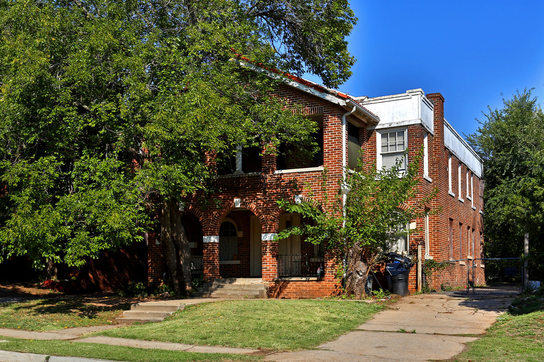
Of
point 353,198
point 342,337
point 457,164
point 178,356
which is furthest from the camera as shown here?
point 457,164

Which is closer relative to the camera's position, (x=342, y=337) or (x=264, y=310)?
(x=342, y=337)

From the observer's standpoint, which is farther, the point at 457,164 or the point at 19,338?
the point at 457,164

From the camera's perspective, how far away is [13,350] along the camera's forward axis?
10119 mm

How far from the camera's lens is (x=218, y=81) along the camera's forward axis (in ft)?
50.1

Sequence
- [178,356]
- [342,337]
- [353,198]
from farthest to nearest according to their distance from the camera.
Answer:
[353,198] → [342,337] → [178,356]

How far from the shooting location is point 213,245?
19.9m

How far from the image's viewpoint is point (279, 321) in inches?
497

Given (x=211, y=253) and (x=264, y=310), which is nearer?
(x=264, y=310)

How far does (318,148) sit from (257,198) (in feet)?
9.51

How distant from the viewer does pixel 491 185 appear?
112ft

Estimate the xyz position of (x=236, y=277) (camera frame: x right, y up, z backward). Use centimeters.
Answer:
(-136, -376, -2198)

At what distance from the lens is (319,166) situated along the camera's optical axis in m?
20.0

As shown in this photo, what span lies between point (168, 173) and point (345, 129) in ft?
23.0

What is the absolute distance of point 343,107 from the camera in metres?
18.5

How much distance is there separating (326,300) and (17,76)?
10.0 meters

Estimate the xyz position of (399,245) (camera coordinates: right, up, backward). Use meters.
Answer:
(4.59, -2.32, -20.30)

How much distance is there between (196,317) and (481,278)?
18841 mm

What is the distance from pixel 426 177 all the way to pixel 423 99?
9.34 ft

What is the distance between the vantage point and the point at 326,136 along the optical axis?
61.4 feet

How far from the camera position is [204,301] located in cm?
1613

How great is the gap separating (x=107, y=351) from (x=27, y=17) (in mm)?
9103

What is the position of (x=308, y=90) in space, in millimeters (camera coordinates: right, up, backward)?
(1221, 3013, -18807)
